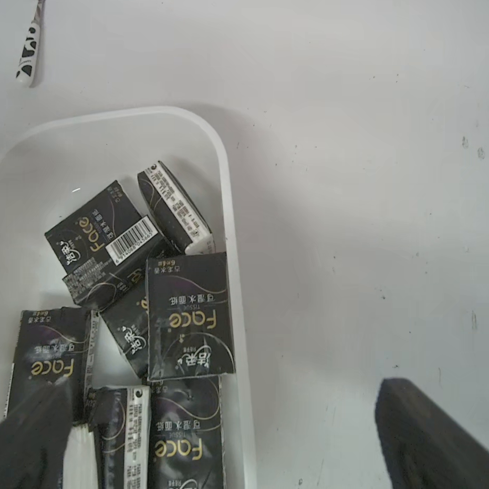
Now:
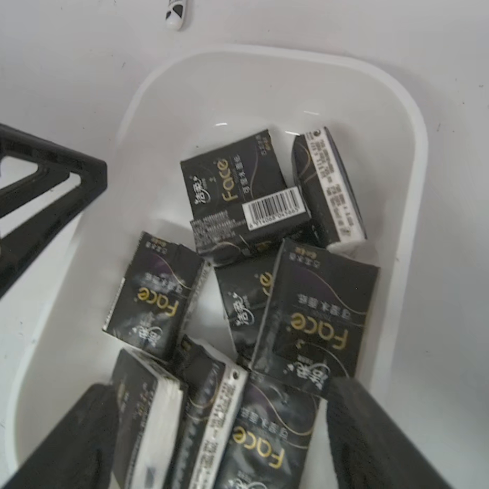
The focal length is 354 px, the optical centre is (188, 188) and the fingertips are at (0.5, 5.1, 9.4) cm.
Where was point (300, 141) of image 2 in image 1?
[142, 177]
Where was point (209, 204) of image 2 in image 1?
[79, 260]
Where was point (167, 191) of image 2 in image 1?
[40, 266]
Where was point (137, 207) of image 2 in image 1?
[13, 290]
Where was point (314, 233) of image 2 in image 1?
[174, 246]
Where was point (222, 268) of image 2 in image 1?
[107, 310]
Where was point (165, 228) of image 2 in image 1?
[47, 300]
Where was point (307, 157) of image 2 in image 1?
[150, 187]
